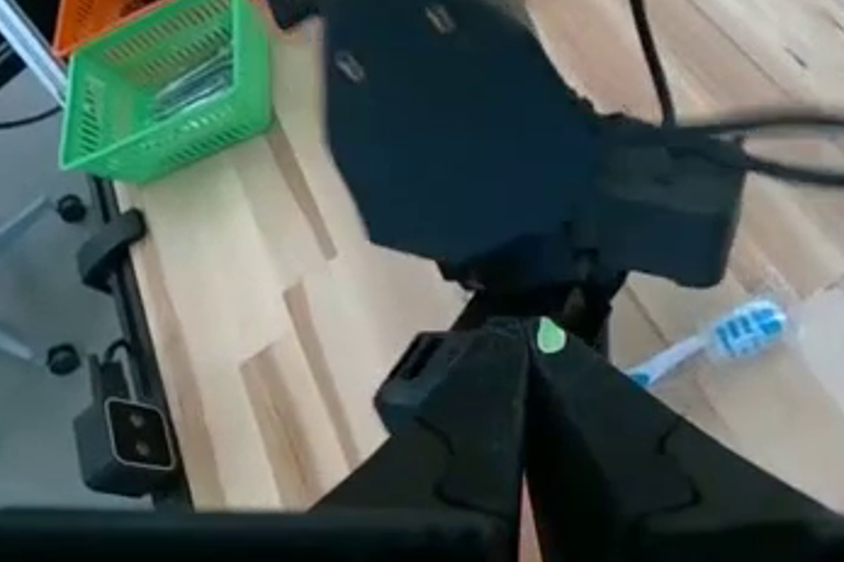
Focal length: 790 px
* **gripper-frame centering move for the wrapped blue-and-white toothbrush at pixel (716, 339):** Right 11.2 cm, down 12.5 cm.
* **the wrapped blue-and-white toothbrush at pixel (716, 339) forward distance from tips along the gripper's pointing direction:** 22.6 cm.
